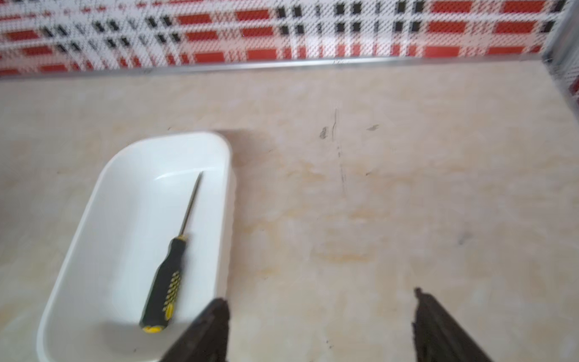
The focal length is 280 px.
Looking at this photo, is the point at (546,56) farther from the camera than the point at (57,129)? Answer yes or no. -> No
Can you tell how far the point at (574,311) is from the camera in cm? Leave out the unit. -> 26.5
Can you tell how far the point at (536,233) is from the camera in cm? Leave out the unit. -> 30.4
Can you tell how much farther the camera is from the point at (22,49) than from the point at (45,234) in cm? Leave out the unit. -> 15.5
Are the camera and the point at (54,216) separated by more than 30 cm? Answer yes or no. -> Yes
